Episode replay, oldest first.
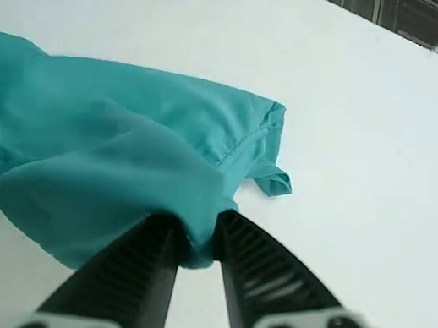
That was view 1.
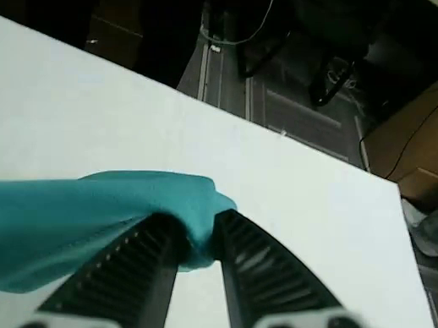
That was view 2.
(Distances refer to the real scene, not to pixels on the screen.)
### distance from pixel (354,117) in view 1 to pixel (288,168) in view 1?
3.9 inches.

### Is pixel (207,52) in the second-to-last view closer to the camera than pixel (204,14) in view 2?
Yes.

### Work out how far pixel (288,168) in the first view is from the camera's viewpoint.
14.0 inches.

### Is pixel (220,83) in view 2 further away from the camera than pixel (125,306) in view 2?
Yes.

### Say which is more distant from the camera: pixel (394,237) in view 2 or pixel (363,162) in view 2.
Pixel (363,162) in view 2.

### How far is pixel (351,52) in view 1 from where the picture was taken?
16.3 inches.

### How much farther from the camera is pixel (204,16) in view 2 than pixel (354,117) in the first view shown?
57.5 inches.

